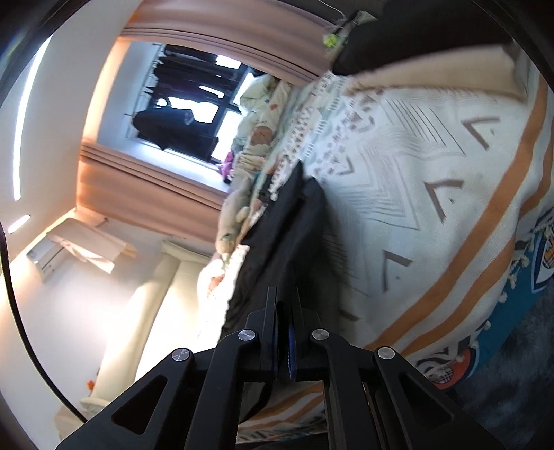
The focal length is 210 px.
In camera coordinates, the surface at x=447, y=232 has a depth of 5.1 in.
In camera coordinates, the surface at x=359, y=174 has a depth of 10.8 in.
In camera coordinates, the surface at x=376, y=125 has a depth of 10.2 in.
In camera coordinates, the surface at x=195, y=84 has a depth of 65.5 in.
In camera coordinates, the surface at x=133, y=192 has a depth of 66.7 in.
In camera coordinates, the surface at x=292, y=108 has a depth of 55.0 in.
